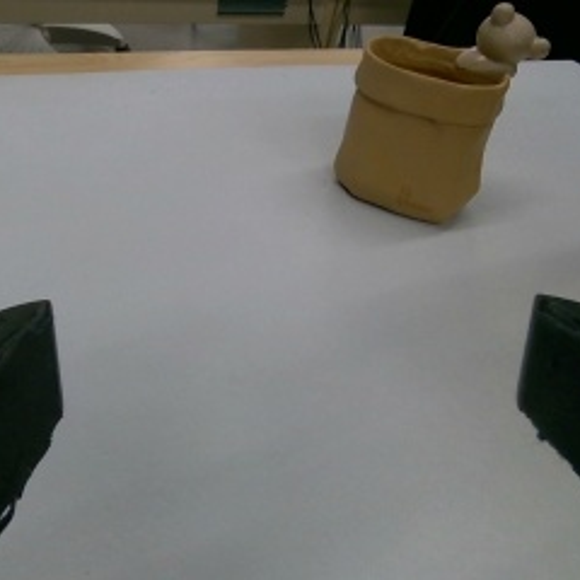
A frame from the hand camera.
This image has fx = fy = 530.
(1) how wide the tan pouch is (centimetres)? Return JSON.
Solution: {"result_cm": 7.2}
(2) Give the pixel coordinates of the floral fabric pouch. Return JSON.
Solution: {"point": null}
